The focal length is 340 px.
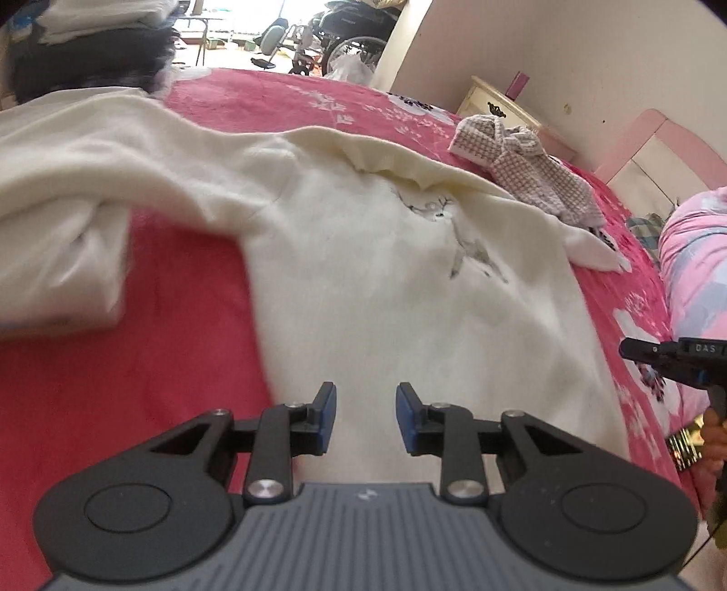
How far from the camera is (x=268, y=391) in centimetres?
22.2

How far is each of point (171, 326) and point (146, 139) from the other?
15.9 centimetres

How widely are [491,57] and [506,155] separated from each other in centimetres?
133.2

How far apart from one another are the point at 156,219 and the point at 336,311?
197 millimetres

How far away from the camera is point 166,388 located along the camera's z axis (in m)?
0.193

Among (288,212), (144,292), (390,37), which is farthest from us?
(390,37)

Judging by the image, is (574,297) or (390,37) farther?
(390,37)

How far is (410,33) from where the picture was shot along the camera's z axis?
1291 mm

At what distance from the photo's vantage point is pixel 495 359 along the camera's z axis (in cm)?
30.6

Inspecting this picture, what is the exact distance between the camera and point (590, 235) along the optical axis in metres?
0.583

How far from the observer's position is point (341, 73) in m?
1.593

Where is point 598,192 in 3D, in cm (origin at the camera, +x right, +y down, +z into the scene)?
(89.4, -45.9, 102.8)

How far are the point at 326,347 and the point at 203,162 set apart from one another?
0.752 ft

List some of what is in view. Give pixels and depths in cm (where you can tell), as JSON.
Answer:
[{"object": "red flowered blanket", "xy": [136, 387], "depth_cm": 18.4}, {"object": "checked grey-and-white garment", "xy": [523, 168], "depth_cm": 60.8}, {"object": "cream knitted sweater", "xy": [386, 273], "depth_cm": 31.1}, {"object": "cream nightstand", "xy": [500, 102], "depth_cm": 130.4}, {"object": "pink quilt", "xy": [695, 255]}]

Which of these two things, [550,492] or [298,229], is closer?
[550,492]

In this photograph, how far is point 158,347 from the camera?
20.7 cm

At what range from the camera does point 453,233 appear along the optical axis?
0.388 metres

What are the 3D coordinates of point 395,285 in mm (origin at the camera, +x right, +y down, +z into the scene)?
(25, -23, 307)
